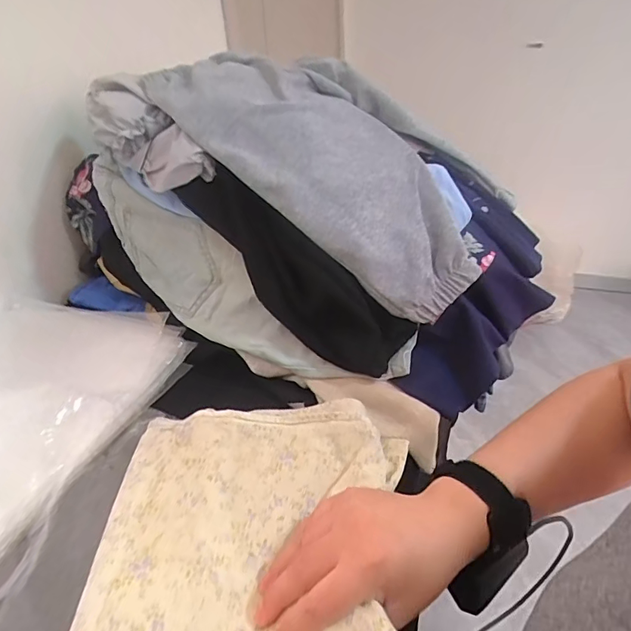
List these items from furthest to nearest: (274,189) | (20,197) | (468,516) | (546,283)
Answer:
(546,283)
(20,197)
(274,189)
(468,516)

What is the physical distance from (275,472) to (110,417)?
0.185m

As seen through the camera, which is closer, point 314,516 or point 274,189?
point 314,516

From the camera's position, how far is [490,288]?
53.1 cm

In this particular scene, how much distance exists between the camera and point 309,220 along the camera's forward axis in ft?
1.522

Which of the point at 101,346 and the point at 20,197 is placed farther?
the point at 20,197

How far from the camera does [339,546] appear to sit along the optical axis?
0.911 ft

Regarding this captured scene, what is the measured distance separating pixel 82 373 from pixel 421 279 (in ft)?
1.347

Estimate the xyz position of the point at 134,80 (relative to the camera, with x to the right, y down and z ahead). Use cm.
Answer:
(-24.0, -31.1, 60.2)

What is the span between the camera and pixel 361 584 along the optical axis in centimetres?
26.6

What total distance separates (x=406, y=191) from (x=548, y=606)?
0.392 meters

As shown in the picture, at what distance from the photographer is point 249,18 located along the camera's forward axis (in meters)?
1.152

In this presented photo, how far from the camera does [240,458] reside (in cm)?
37.9

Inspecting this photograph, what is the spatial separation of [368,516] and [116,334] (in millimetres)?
430

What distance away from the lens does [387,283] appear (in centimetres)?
47.7

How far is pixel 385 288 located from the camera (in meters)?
0.478

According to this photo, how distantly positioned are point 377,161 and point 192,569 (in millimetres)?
417

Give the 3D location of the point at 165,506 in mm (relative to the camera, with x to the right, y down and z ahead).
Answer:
(-114, 145, 345)

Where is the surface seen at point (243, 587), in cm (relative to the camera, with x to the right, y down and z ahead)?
(-5.0, 18.7, 31.3)

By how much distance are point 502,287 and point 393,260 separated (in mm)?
153

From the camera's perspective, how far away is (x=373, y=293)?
0.479 meters

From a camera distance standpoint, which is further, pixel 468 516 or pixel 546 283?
pixel 546 283

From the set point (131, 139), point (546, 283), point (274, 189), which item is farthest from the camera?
point (546, 283)
